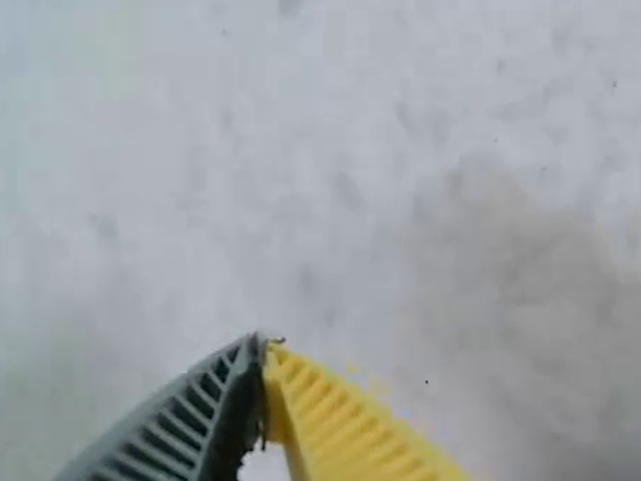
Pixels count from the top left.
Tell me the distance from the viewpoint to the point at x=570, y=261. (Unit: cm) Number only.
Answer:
20
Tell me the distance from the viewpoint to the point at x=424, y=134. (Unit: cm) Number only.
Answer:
21
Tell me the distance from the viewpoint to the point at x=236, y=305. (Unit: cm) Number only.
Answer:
19
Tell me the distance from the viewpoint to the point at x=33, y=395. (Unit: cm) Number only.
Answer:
18
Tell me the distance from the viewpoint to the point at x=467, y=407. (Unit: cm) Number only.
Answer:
19
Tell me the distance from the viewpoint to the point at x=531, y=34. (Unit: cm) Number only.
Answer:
22
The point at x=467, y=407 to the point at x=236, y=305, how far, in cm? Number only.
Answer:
7
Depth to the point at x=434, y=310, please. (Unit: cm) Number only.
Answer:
20
